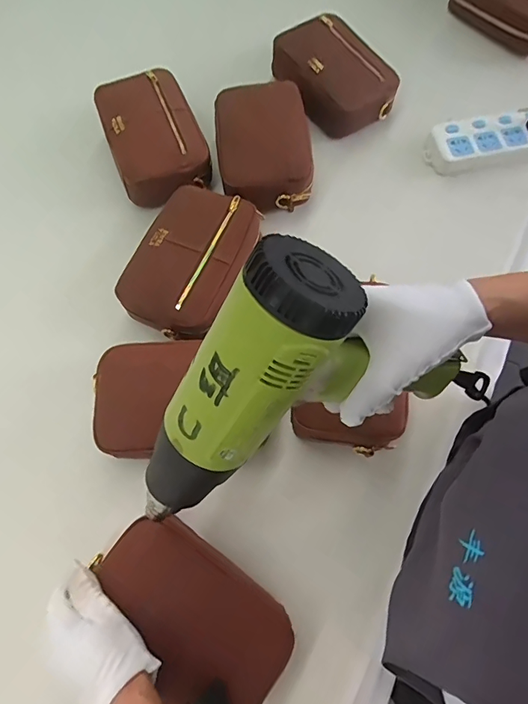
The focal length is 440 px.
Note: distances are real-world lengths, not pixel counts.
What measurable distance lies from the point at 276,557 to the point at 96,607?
18.5 cm

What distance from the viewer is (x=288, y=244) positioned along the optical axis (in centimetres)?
25.3

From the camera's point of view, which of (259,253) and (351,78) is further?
(351,78)

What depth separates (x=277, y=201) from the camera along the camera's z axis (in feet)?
1.945

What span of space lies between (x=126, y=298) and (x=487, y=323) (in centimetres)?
39.4

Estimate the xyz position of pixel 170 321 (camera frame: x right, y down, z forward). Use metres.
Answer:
(-0.109, -0.035, 0.520)

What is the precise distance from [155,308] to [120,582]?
0.935 ft

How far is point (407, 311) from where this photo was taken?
11.33 inches

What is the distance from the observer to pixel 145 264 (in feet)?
1.743

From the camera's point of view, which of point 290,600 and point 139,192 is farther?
point 139,192

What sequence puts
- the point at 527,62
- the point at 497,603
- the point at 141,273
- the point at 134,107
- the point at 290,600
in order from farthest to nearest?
the point at 527,62 > the point at 134,107 > the point at 141,273 > the point at 290,600 > the point at 497,603

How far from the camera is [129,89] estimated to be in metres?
0.604

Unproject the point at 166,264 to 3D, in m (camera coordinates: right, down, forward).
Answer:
(-0.116, -0.104, 0.528)

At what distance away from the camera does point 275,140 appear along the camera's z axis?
0.564m

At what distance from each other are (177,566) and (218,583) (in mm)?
41

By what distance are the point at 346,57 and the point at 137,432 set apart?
57.8 cm

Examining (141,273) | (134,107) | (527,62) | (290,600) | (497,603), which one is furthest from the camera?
(527,62)

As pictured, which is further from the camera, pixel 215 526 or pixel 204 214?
pixel 204 214

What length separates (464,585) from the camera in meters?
0.227

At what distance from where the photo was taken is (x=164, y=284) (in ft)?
1.703

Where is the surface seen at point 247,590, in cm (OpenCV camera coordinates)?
(-1.6, 23.0, 42.9)

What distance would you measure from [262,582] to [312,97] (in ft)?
2.053

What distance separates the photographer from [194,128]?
0.594 metres
